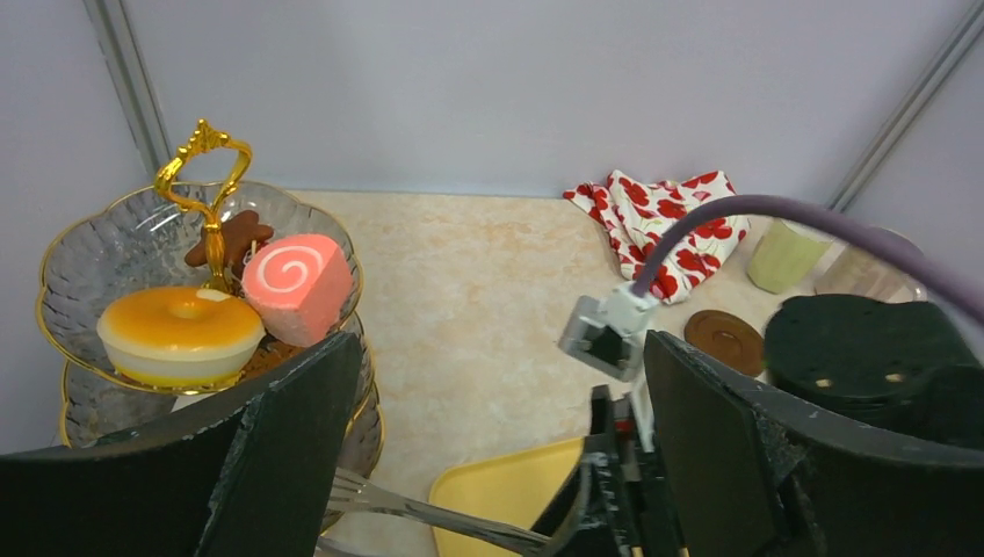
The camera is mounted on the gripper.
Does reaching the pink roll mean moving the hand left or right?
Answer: left
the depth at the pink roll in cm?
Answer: 27.0
